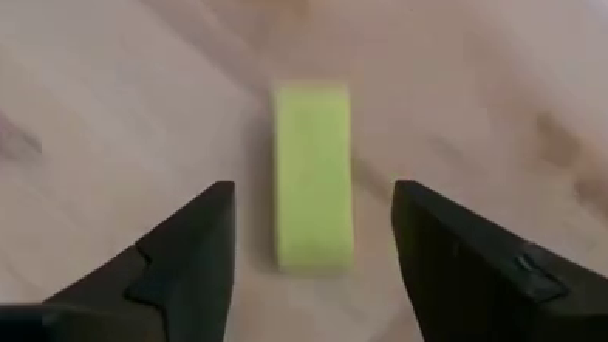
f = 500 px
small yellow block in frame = true
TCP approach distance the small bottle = not in the image
